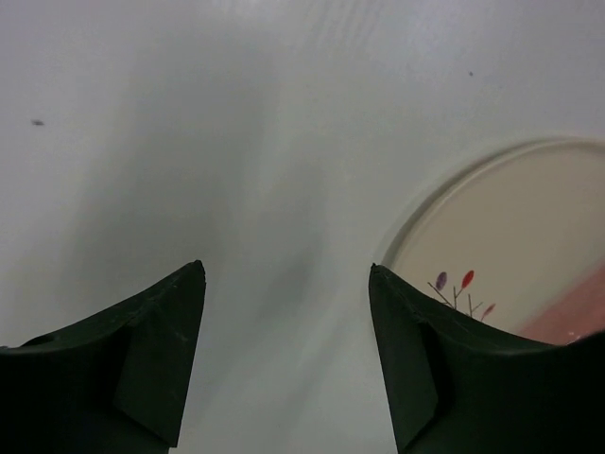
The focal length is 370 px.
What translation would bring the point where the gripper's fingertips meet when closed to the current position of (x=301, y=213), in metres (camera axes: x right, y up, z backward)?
(0.004, 0.026, -0.059)

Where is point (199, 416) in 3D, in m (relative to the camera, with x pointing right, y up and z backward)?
(-0.075, -0.134, -0.261)

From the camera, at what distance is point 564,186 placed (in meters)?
0.232

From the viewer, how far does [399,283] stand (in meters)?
0.119

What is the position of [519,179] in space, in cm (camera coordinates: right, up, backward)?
(12.9, 2.9, -22.3)

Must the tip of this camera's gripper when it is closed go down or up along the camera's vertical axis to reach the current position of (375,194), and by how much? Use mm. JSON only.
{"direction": "up", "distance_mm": 37}

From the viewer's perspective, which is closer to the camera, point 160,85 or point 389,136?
point 160,85

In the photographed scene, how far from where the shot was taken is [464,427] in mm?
69

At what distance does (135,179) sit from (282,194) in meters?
0.074

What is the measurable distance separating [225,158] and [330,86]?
0.207ft

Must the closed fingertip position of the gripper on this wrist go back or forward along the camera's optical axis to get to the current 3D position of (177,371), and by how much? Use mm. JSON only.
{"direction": "back", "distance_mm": 34}

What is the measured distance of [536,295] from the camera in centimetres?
26.8

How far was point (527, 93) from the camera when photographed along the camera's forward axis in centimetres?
20.3

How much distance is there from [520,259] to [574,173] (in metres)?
0.063

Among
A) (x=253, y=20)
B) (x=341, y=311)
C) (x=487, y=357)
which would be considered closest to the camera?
(x=487, y=357)

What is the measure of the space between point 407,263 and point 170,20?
7.14 inches

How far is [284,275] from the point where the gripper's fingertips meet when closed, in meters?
0.076

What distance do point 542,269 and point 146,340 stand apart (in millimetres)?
264

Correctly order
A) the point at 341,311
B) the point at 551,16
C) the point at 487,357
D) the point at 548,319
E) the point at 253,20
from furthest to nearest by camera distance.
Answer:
the point at 548,319, the point at 341,311, the point at 551,16, the point at 253,20, the point at 487,357

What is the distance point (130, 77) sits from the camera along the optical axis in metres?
0.163

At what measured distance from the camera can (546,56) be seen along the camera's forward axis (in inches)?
7.70

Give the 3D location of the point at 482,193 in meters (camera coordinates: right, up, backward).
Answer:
(0.106, 0.020, -0.221)

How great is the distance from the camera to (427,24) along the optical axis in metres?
0.177

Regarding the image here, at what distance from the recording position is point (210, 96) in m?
0.173

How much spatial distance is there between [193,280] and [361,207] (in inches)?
4.49

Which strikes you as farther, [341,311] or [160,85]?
[341,311]

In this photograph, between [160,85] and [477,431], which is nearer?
[477,431]
